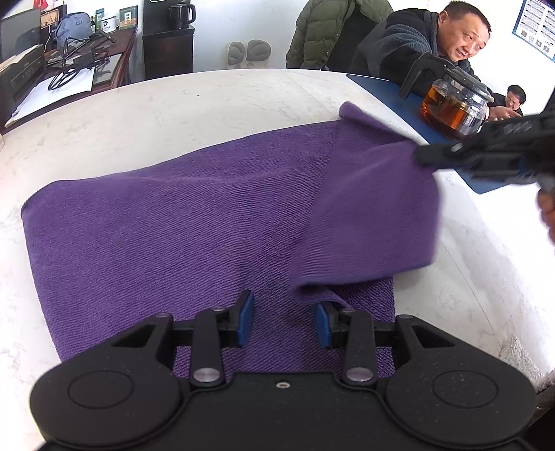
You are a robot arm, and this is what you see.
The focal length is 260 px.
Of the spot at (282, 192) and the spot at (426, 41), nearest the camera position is the spot at (282, 192).
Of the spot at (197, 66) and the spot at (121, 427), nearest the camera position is the spot at (121, 427).
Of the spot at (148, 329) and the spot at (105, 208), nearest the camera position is the spot at (148, 329).
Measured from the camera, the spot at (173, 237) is 16.7 cm away.
